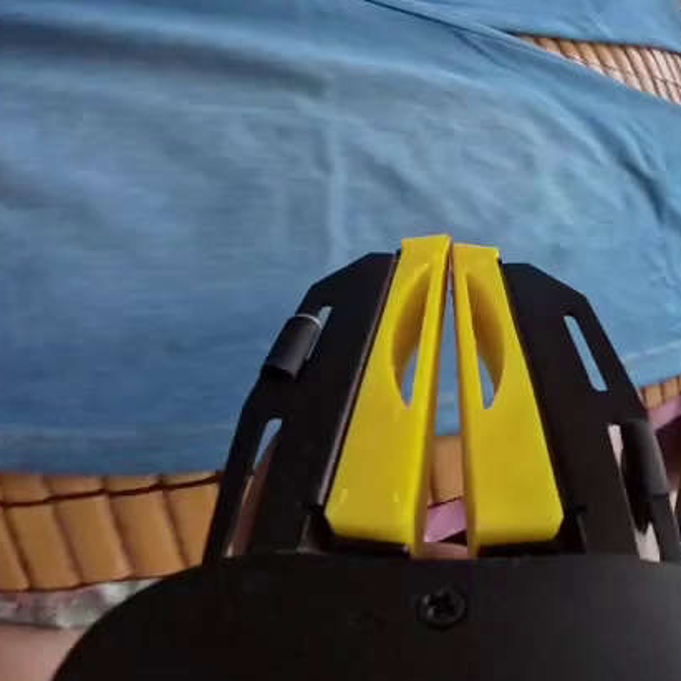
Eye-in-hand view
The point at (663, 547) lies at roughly 56 mm from the camera.
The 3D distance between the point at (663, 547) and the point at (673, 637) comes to 17 mm.
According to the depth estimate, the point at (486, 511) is 67 mm from the camera.
